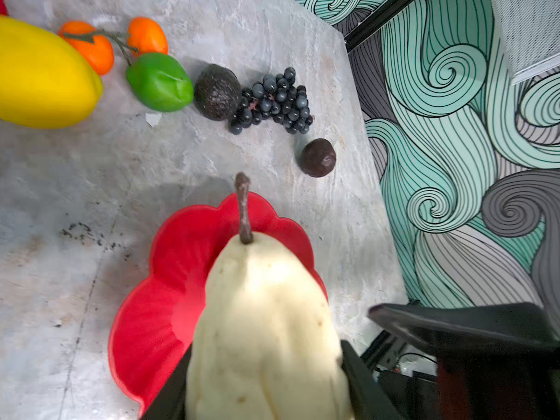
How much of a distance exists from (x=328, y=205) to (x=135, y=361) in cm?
37.6

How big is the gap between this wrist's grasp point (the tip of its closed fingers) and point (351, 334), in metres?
0.401

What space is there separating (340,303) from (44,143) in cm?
44.8

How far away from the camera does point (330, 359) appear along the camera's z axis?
6.2cm

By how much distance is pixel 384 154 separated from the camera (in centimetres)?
70.7

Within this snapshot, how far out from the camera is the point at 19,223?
0.577 ft

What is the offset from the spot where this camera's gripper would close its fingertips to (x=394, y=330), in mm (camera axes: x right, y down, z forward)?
(72, 12, 45)

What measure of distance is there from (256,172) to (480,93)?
554 mm

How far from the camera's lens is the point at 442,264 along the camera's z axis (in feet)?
2.089

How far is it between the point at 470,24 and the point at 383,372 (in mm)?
717

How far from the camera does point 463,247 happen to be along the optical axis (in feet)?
1.984

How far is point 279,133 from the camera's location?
1.350 feet

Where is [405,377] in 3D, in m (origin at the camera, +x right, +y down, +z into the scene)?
(0.224, 0.282, 0.429)

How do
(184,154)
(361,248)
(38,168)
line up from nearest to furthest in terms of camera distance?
(38,168) < (184,154) < (361,248)

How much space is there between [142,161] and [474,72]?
703 mm

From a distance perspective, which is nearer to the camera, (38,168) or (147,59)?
(38,168)

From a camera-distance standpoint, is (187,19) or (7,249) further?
(187,19)

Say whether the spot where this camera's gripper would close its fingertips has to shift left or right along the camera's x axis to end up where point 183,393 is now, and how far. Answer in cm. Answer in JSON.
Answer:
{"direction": "left", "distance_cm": 2.3}

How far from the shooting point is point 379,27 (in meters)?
0.679

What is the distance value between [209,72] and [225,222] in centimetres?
16.5

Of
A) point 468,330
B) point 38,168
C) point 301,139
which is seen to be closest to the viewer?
point 468,330

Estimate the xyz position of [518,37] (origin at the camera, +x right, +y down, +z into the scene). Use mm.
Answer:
(427, -290, 457)

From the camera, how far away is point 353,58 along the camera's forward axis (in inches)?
28.93

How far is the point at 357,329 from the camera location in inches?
17.75

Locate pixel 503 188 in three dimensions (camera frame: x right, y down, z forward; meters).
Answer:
(0.490, -0.044, 0.548)

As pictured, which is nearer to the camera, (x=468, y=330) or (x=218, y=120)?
(x=468, y=330)

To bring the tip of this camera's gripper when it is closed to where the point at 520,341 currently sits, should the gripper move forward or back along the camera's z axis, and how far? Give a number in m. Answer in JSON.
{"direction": "forward", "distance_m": 0.023}
